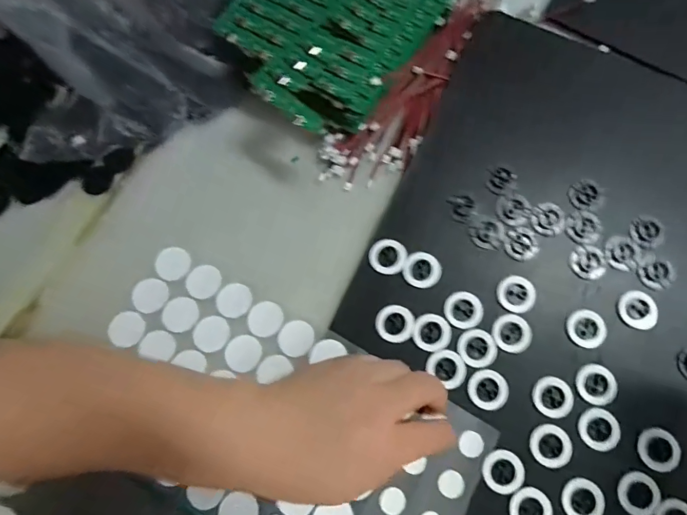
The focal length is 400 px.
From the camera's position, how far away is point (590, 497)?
0.873 ft

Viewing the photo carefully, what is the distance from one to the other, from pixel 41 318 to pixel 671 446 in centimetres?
49.3

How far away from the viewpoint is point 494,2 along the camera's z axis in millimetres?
363

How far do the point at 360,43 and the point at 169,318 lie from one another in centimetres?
26.7

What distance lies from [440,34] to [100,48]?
27.8cm

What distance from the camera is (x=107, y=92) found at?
1.134 ft

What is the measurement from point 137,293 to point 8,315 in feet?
0.340

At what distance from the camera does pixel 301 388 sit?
29.4 centimetres

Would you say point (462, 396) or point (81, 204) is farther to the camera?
point (81, 204)

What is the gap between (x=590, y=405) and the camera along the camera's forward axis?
10.99 inches

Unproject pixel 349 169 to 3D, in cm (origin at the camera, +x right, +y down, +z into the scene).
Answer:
(0.7, -7.7, 35.2)

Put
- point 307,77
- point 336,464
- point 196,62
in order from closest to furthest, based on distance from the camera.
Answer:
1. point 336,464
2. point 307,77
3. point 196,62

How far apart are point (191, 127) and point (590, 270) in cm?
36.6

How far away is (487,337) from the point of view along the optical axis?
0.979 ft

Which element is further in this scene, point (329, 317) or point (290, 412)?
point (329, 317)

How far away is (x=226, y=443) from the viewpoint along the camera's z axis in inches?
11.56

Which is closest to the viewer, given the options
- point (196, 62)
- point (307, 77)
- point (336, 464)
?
point (336, 464)

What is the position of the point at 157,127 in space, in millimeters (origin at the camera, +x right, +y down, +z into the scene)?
(-161, -114, 374)

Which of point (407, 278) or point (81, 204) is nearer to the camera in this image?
point (407, 278)

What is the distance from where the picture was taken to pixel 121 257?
0.380 m

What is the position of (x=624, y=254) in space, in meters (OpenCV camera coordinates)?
(0.227, -0.002, 0.300)

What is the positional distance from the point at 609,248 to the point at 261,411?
0.298 m

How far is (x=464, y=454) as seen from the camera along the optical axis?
0.285 metres
